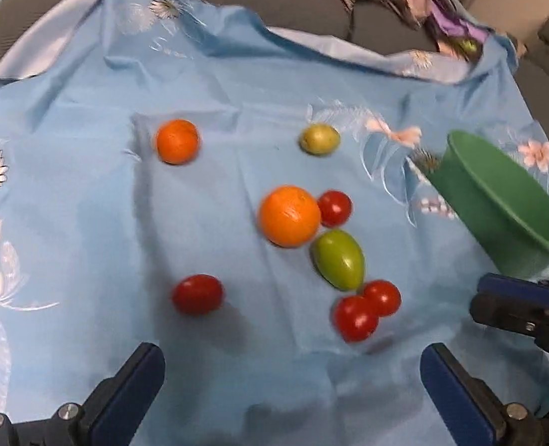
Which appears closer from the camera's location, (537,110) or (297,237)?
(297,237)

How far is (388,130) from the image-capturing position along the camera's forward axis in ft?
1.371

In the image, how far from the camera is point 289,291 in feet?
0.686

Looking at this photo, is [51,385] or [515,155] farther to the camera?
[515,155]

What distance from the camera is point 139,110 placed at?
275 millimetres

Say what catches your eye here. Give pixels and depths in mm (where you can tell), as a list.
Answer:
- green bowl (503, 204)
- green oval fruit (339, 258): 207 mm
- blue floral cloth (44, 191): 208 mm
- yellow-green fruit (320, 139): 318 mm

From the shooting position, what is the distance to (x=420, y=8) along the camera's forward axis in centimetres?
54.5

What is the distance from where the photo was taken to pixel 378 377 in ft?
0.463

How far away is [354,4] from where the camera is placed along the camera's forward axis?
57.0 centimetres

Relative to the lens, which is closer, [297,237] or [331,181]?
[297,237]

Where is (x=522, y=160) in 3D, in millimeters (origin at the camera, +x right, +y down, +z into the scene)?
(625, -185, 586)

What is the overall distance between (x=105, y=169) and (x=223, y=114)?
0.139 meters

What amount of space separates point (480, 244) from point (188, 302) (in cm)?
26.5

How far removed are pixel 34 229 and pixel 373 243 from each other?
284mm

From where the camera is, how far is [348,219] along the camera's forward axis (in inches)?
10.83

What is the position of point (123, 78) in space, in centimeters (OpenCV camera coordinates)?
(-21.4, -20.8, 36.4)

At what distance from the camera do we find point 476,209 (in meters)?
0.246

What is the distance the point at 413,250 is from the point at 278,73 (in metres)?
0.387
